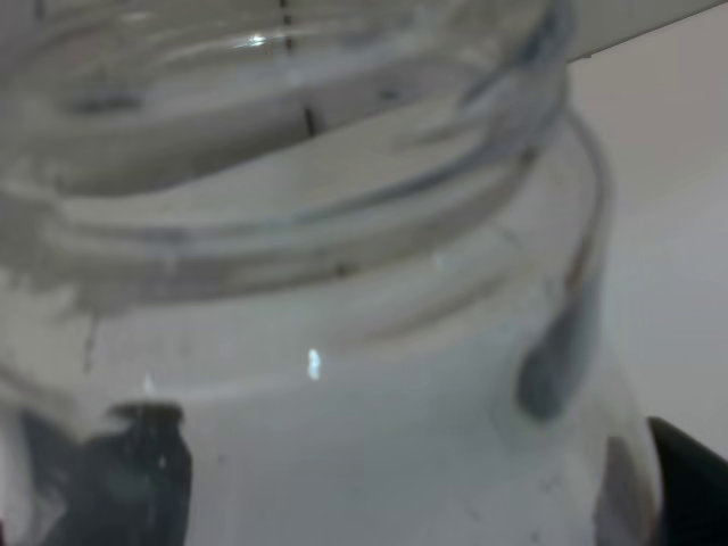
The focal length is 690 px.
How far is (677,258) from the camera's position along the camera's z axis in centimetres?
20.8

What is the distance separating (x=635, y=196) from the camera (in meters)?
0.236

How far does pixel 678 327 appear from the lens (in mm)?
186

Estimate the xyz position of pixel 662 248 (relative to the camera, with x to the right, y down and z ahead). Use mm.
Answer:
(91, -6, 212)

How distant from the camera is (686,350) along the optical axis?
7.06 inches

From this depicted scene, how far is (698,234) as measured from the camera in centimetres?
21.6

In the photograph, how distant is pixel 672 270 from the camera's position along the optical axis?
8.03 inches

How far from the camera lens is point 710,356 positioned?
177 mm

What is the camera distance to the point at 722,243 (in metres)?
0.212

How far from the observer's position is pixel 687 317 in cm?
18.8

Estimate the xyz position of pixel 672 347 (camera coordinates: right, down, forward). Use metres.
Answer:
(0.080, 0.020, 0.181)

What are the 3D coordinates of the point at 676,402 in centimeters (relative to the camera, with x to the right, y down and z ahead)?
(7.5, 3.2, 16.8)
